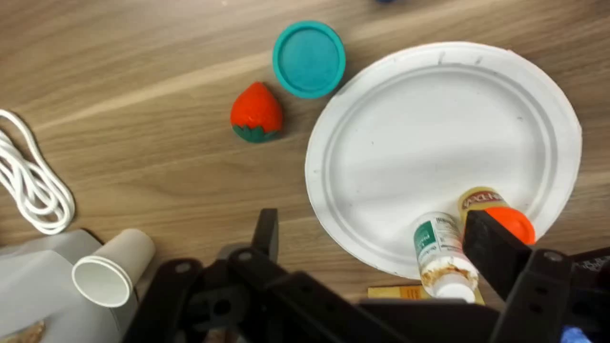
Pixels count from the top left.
The white plate near (429,118) appears at a camera distance of 12 inches.
The distance between the lens and the strawberry toy near (257,111) is 11 inches.
